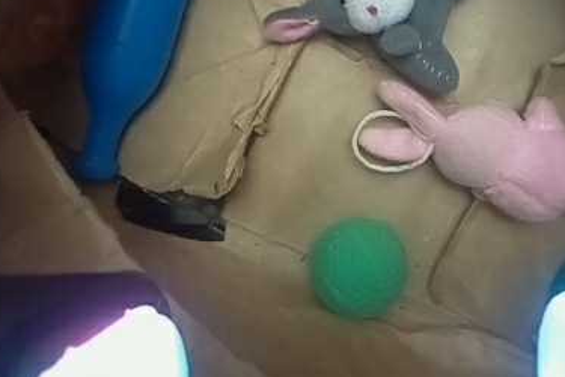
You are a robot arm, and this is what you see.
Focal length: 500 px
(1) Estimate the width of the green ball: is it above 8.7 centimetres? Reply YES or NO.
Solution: NO
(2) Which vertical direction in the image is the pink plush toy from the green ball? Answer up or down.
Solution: up
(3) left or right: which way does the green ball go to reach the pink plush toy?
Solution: right
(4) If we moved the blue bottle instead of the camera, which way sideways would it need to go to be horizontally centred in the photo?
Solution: right
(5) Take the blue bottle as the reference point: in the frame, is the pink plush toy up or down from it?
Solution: down
